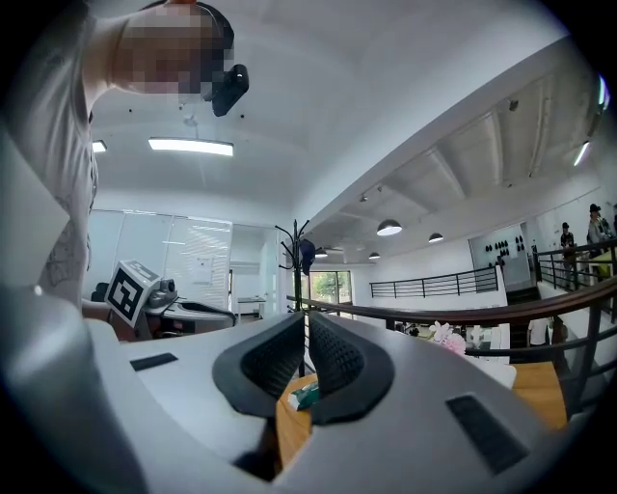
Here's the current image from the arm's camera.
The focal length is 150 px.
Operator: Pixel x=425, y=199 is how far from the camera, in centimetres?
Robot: 385.9
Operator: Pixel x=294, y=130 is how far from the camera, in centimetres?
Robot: 205.5
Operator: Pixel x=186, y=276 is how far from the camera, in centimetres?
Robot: 190.1
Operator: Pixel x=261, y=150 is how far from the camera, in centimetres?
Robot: 234.4
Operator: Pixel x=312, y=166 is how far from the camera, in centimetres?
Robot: 216.3
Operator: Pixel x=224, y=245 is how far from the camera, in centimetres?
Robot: 233.8
